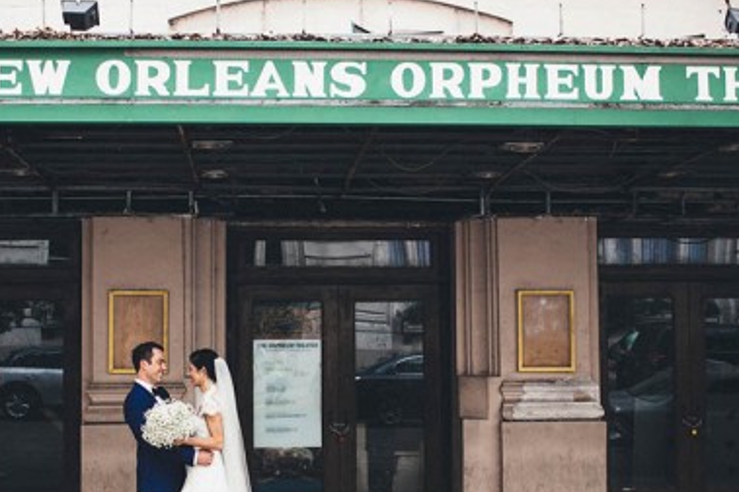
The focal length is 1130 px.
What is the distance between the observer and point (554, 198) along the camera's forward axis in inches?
432

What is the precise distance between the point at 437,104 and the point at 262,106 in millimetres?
1078

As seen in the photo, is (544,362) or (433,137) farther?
(544,362)

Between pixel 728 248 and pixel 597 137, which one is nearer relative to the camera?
pixel 597 137

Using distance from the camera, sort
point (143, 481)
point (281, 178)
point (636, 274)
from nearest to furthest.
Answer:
point (143, 481) → point (281, 178) → point (636, 274)

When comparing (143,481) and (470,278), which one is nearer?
(143,481)

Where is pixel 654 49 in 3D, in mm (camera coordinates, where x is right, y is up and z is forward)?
(1756, 1209, 7104)

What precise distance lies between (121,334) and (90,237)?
38.9 inches

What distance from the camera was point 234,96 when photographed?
6815mm

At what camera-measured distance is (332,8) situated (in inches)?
446

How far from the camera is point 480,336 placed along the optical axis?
11229 mm

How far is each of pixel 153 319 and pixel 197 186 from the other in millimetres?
1458

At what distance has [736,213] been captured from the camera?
37.4 ft

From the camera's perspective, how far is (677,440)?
11841 mm

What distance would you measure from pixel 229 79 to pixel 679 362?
271 inches

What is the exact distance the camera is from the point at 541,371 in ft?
36.3

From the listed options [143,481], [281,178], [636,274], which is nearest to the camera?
[143,481]

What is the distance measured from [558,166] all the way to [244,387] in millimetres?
3999

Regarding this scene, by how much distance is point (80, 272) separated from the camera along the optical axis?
11.2 metres

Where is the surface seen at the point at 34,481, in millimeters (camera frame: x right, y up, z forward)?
(-3396, -2378, 11201)

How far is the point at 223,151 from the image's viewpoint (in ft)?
28.2

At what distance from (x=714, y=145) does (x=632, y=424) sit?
14.7 feet

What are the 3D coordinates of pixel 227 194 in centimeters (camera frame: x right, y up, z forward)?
(-133, 48, 1051)
